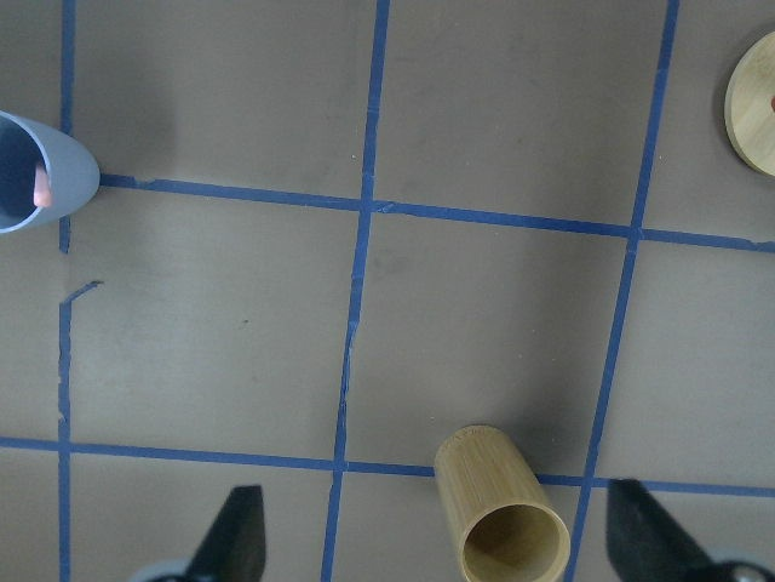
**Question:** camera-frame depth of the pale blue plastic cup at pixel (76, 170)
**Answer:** Roughly 0.402 meters

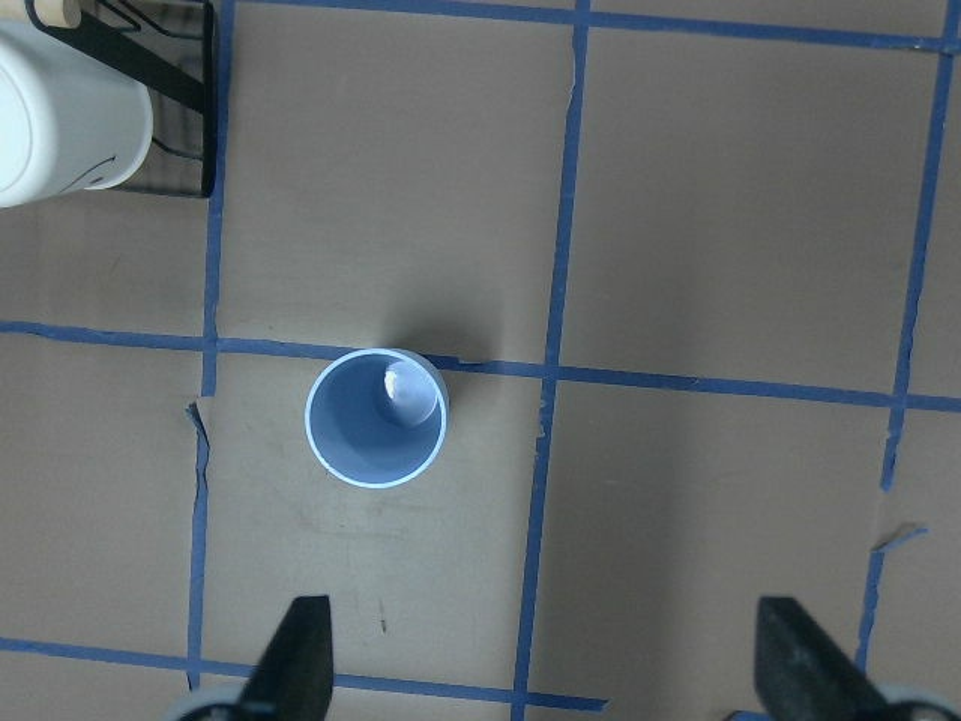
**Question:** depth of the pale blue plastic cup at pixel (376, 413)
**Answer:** Roughly 0.482 meters

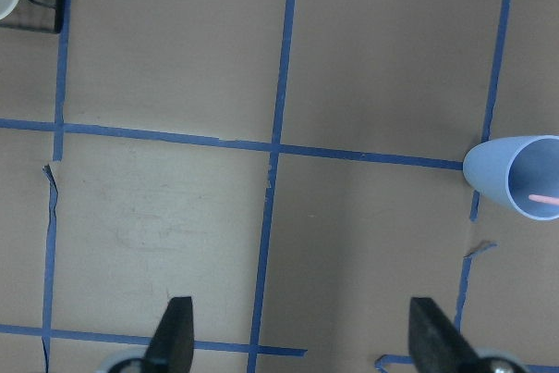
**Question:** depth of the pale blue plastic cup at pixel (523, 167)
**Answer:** Roughly 0.476 meters

